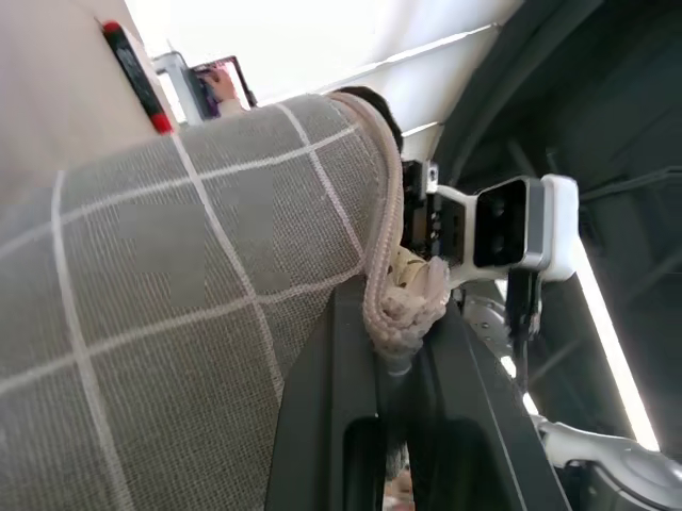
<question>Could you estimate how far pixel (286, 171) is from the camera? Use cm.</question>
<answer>11.8 cm</answer>
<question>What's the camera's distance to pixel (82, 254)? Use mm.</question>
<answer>99 mm</answer>
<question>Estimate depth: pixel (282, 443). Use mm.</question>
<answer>60 mm</answer>
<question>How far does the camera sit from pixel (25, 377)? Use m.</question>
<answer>0.084 m</answer>
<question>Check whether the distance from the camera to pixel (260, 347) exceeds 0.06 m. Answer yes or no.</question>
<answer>yes</answer>
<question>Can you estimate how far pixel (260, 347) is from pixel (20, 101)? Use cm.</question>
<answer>20.5 cm</answer>
